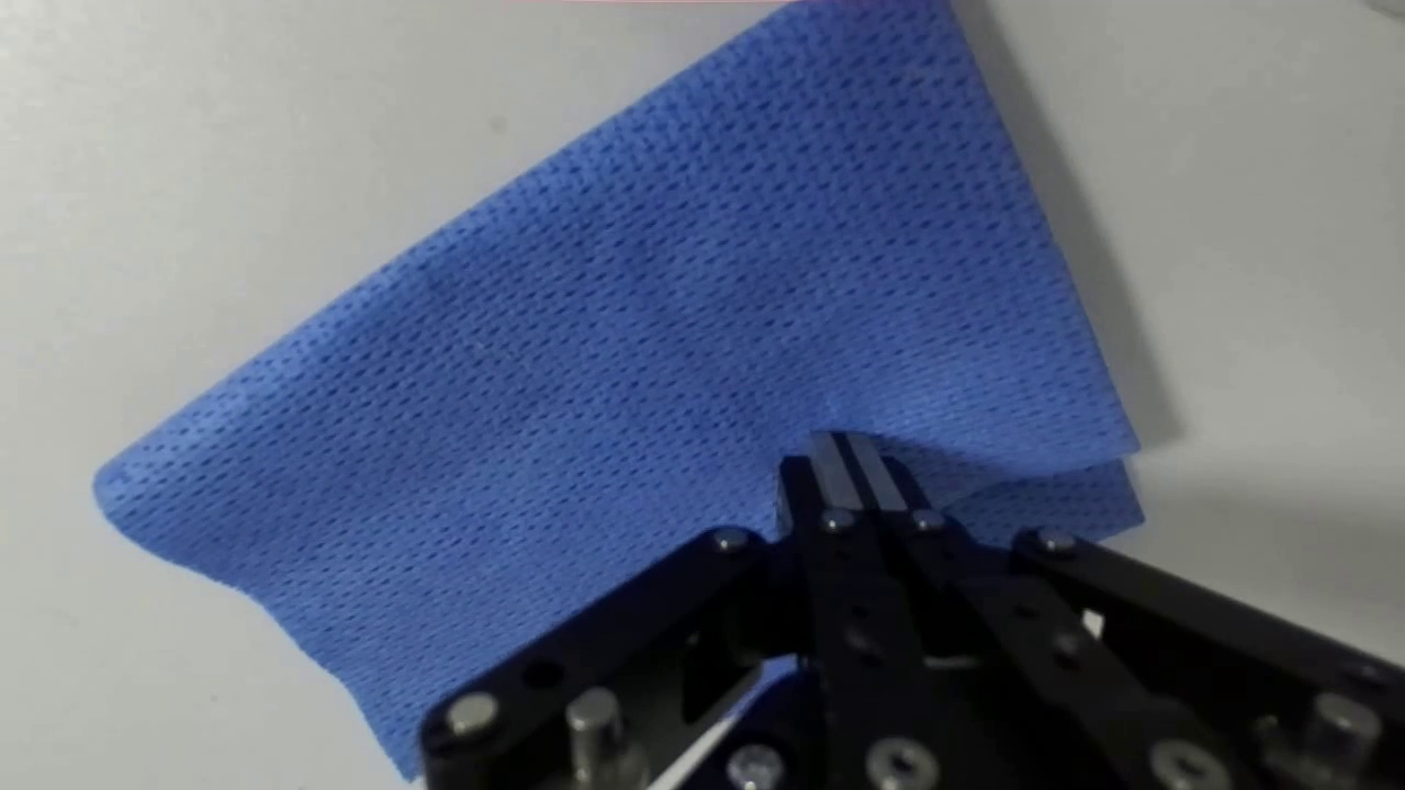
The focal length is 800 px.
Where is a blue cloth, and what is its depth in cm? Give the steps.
Pixel: (548, 372)
Opposite edges: (203, 573), (1050, 230)
Size in the image = √((1050 - 203)² + (573 - 230)²) = 914 px
Physical size ≈ 18.4 cm
Depth = focal length × physical size / size in the image = 800 × 18.4 / 914 = 16.1 cm
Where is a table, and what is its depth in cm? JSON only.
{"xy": [273, 164], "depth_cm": 15.8}
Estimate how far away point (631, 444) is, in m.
0.167
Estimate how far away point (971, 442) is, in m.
0.168
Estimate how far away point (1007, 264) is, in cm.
15.3
